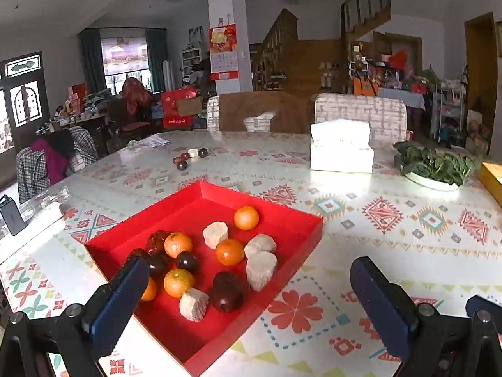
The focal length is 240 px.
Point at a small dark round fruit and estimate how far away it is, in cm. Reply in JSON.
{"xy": [187, 262], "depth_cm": 25.6}
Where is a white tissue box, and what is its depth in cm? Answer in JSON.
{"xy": [347, 158], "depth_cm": 47.0}
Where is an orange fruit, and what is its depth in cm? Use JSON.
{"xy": [178, 281], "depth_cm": 22.1}
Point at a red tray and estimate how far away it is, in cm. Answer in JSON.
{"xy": [130, 233], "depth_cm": 32.5}
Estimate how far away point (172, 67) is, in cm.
604.5
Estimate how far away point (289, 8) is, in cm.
393.2
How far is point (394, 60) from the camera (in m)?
2.350
